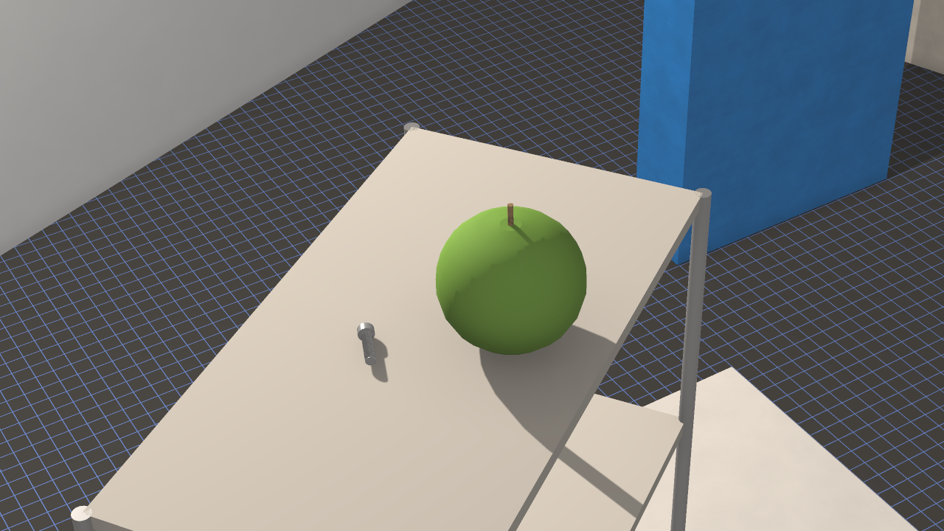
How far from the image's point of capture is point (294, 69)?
3.81 meters

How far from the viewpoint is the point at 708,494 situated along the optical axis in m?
1.54

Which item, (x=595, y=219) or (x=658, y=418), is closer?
(x=595, y=219)

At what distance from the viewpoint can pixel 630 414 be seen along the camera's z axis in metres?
0.94

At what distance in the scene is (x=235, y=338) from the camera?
2.498ft

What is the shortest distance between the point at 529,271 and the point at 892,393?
233.1cm

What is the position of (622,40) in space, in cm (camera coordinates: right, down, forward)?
(34.6, -51.9, 389.7)

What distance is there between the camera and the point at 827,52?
312.5cm

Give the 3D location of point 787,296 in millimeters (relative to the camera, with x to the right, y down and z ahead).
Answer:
(586, 57, 3140)

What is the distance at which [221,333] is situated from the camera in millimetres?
3089

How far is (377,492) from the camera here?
26.86 inches

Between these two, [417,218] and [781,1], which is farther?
[781,1]

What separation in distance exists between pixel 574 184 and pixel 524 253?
0.15 meters

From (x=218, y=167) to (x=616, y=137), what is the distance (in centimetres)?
83.9

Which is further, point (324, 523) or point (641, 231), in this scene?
point (641, 231)

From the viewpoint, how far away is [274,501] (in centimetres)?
68.0

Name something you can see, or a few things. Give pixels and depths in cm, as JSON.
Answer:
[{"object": "bolt", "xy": [367, 341], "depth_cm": 74.7}]

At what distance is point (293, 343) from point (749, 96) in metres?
2.41
